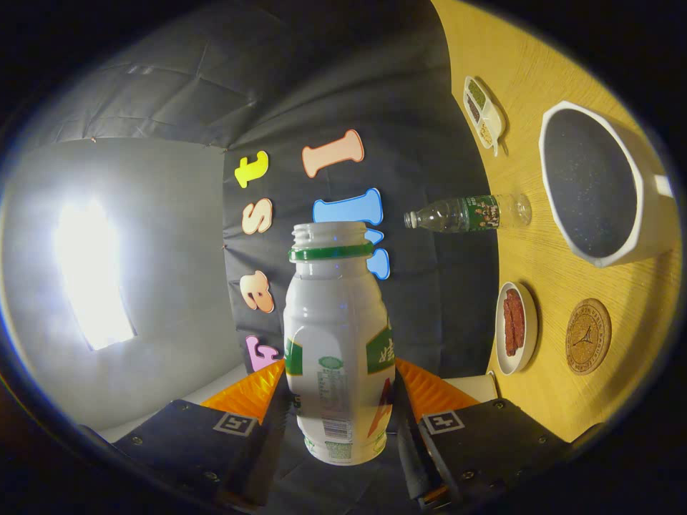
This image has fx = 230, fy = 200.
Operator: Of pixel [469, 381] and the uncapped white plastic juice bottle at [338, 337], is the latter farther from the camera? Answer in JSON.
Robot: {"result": false}
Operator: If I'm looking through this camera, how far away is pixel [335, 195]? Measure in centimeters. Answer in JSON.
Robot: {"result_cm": 87.1}
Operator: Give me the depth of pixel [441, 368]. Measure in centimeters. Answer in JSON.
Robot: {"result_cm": 70.1}
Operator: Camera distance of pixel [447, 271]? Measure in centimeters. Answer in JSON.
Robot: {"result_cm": 69.6}
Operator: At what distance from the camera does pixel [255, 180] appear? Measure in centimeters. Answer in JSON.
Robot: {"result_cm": 105.7}
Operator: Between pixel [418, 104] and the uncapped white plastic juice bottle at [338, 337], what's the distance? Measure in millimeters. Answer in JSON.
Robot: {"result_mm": 945}
